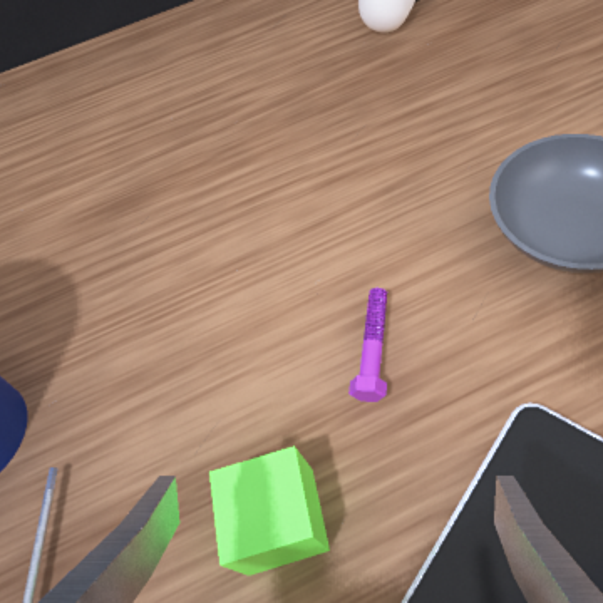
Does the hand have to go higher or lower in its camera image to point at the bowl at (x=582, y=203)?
The answer is up.
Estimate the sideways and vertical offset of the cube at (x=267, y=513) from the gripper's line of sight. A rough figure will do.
Move the gripper 29 mm left and 29 mm down.
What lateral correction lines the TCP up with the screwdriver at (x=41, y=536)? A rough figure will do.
Probably 134 mm left.
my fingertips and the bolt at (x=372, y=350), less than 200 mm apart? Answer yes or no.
yes
